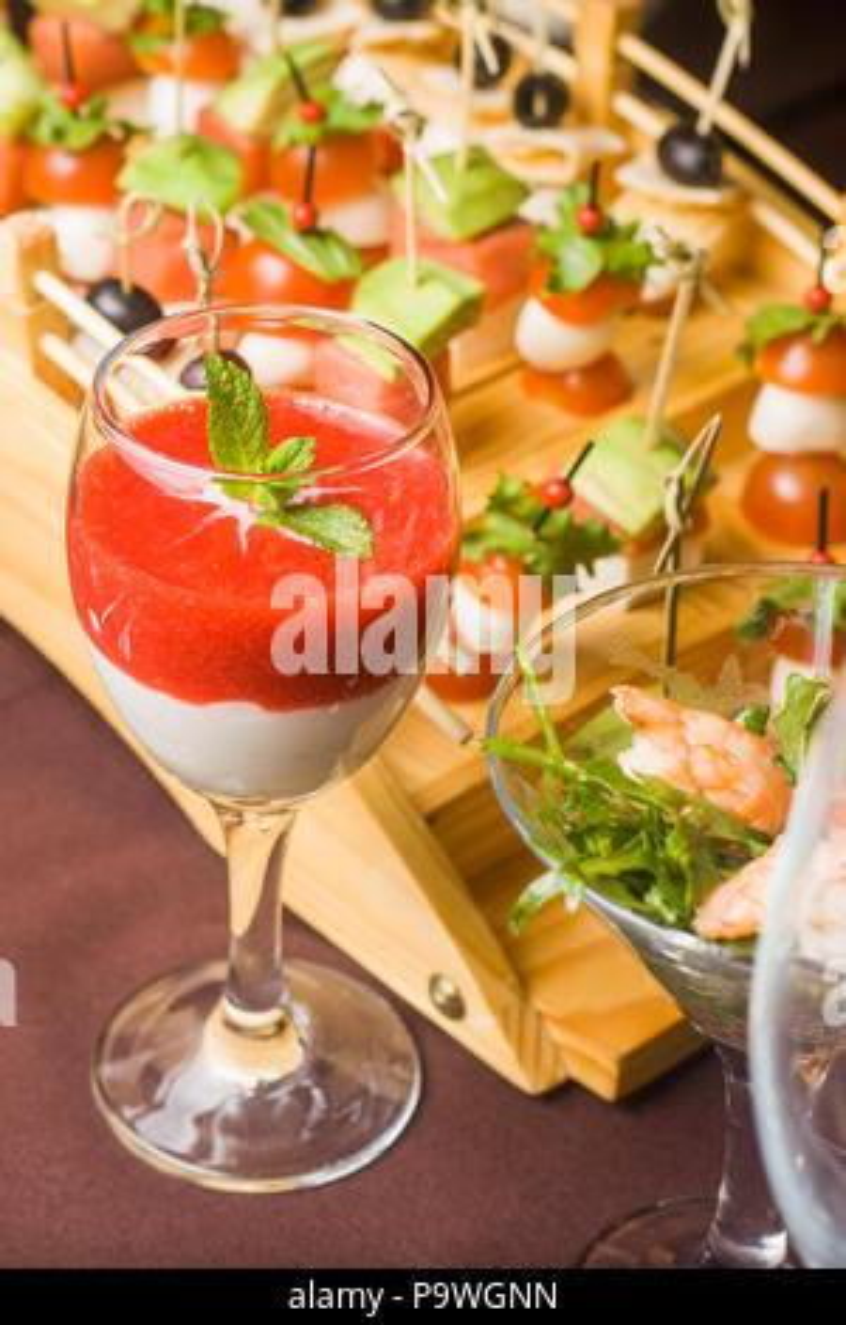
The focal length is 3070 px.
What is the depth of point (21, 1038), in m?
0.62
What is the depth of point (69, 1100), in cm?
61.2
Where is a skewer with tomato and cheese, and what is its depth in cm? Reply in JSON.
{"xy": [514, 576], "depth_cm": 64.0}
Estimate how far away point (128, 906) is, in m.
0.65
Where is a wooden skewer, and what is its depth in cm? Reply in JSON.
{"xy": [672, 345], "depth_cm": 65.5}
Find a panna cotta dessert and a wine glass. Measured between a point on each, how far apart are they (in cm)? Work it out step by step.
Panna cotta dessert: at (258, 596), depth ~ 53.0 cm
Wine glass: at (263, 697), depth ~ 54.2 cm
Gap in the image plane ~ 1.8 cm
Depth gap = 54.2 - 53.0 = 1.2 cm
Straight-line distance = sqrt(gap in the image plane**2 + depth gap**2) = sqrt(1.8**2 + 1.2**2) = 2.2 cm
